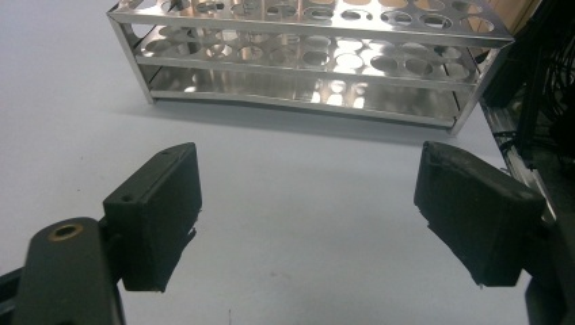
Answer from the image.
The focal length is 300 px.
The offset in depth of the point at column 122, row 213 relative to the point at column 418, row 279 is -8 cm.
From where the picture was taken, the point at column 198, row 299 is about 14 cm away.
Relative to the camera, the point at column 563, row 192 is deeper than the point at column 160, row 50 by 79 cm.
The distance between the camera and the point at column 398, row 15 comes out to 18 cm.
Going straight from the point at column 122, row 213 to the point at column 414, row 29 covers 18 cm.
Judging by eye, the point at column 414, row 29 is 17 cm from the camera.
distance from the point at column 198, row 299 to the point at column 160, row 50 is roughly 17 cm
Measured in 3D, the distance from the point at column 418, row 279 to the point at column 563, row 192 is 123 cm.
